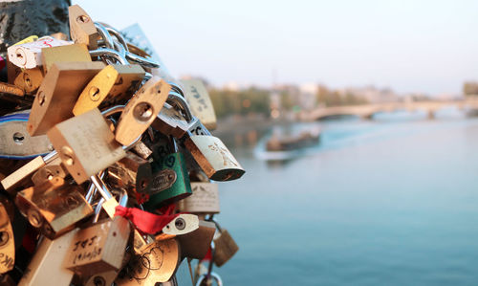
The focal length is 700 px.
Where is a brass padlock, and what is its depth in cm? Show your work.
Pixel: (207, 147)
Edges: (169, 96), (230, 179)
Apparent size = √((230 − 169)² + (179 − 96)²) = 103 px
Actual size ≈ 7.2 cm
Distance = focal length × actual size / apparent size = 700 × 7.2 / 103 = 48.9 cm
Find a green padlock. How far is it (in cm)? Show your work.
Pixel: (168, 181)
Edges: (152, 210), (173, 138)
Apparent size = √((173 − 152)² + (210 − 138)²) = 75 px
Actual size ≈ 5.2 cm
Distance = focal length × actual size / apparent size = 700 × 5.2 / 75 = 48.5 cm
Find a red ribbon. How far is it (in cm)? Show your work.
Pixel: (145, 219)
Edges: (115, 212), (169, 222)
Apparent size = √((169 − 115)² + (222 − 212)²) = 55 px
Actual size ≈ 3.4 cm
Distance = focal length × actual size / apparent size = 700 × 3.4 / 55 = 43.3 cm
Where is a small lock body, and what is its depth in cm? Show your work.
Pixel: (85, 144)
Edges: (56, 124), (113, 163)
Apparent size = √((113 − 56)² + (163 − 124)²) = 69 px
Actual size ≈ 4.0 cm
Distance = focal length × actual size / apparent size = 700 × 4.0 / 69 = 40.6 cm
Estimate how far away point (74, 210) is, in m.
0.431
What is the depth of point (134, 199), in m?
0.471
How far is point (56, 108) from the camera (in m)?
0.431
